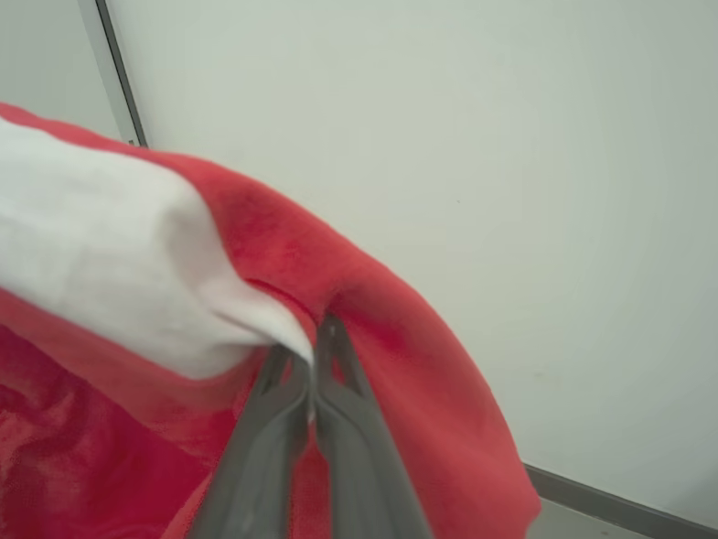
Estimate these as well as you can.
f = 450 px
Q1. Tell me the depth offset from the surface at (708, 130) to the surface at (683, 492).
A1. 12.4 centimeters

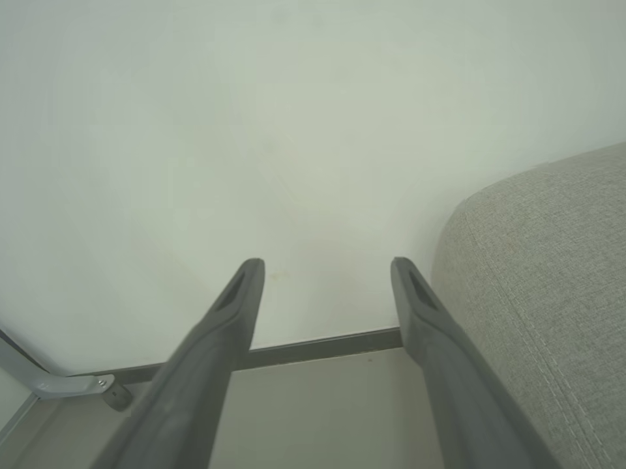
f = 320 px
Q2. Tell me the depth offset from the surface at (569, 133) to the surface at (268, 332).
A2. 25.5 centimeters

